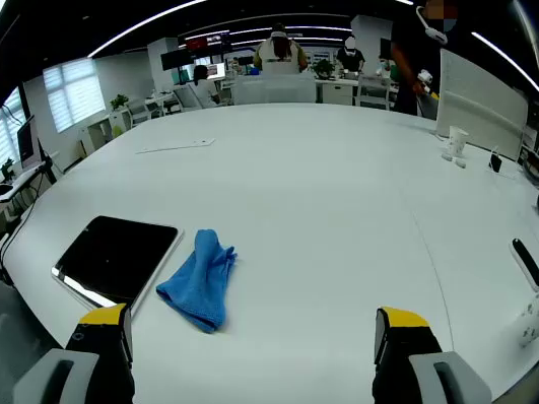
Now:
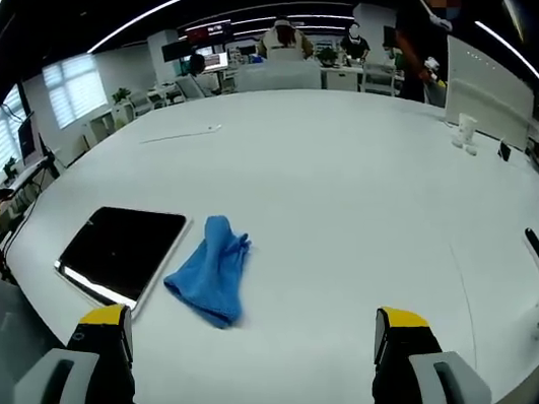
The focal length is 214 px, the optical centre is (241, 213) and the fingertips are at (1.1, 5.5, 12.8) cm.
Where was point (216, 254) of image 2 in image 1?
[204, 265]
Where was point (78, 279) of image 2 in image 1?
[73, 285]
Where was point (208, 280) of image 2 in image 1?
[197, 289]
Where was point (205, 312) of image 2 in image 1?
[194, 318]
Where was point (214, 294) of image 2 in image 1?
[202, 302]
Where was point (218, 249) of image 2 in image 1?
[206, 260]
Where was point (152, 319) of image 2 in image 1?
[145, 324]
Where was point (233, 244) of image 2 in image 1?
[220, 256]
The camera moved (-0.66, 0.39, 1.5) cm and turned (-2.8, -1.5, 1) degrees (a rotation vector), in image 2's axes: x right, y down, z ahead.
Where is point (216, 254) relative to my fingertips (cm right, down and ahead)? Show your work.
In image 1: (204, 265)
Lens distortion: small
Corrected for the turn = (204, 265) rotated by (2.8, 1.5, -1) degrees = (211, 254)
Disparity in x = 211 - 216 = -5 px, too small to triangulate
Depth ≈ 21.5 cm
Right of the camera = (x - centre x) · depth / focal length = (216 - 241) · 21.5 / 214 = -2.5 cm
Down from the camera = (y - centre y) · depth / focal length = (254 - 213) · 21.5 / 214 = 4.1 cm
From the fingertips = (right, down, depth) - fingertips = (-2.5, 4.1, 21.5) - (1.1, 5.5, 12.8) = (-3.6, -1.4, 8.7) cm
Between the fingers? no
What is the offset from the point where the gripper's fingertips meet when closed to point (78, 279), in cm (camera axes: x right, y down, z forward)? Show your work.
In image 1: (73, 285)
Lens distortion: too large to triangulate
Depth ≈ 22.5 cm
Right of the camera ≈ -22.8 cm
Down from the camera ≈ 9.2 cm
From the fingertips = (right, down, depth) - fingertips = (-22.8, 9.2, 22.5) - (1.1, 5.5, 12.8) = (-23.9, 3.7, 9.7) cm
Between the fingers? no
